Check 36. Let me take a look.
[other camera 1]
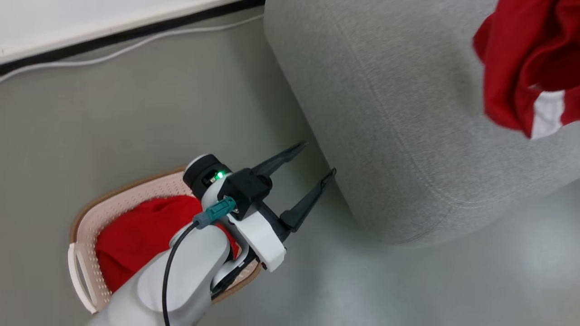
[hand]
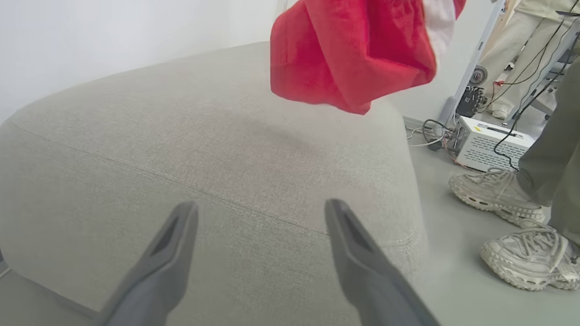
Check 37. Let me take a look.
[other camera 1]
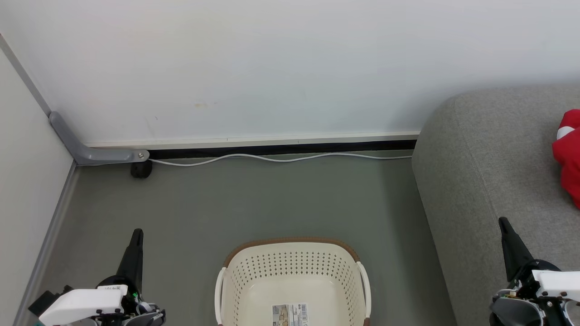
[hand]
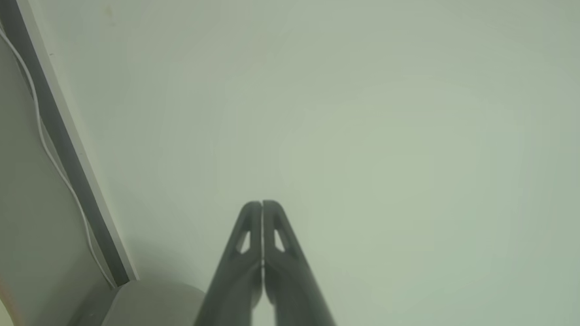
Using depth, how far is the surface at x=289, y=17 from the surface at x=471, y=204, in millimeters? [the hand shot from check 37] 570 mm
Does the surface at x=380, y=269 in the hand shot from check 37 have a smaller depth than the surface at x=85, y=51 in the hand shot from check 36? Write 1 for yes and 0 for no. 0
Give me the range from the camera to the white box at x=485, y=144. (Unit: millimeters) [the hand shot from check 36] 1350 mm
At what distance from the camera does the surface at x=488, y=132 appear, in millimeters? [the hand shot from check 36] 1357 mm
